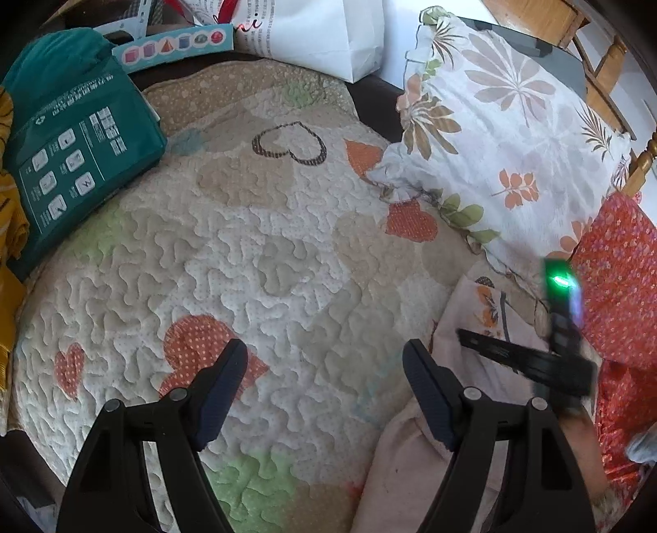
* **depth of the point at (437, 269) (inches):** 12.3
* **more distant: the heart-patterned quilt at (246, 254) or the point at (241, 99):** point at (241, 99)
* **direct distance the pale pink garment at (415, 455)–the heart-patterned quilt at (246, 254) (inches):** 10.1
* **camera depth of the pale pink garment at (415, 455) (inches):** 7.4
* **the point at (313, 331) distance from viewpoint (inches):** 8.6
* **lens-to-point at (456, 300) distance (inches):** 11.7
